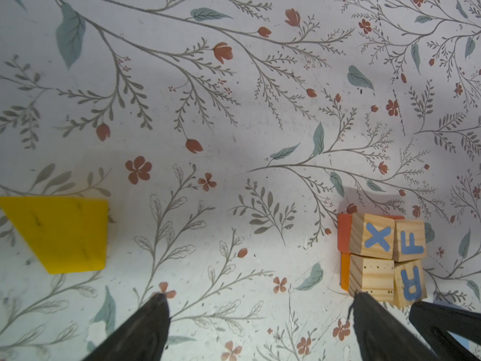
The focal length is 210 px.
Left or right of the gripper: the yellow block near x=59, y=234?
Left

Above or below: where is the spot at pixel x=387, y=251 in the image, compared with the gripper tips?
Above

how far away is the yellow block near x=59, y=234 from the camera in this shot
110 millimetres

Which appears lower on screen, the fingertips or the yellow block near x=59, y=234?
The fingertips

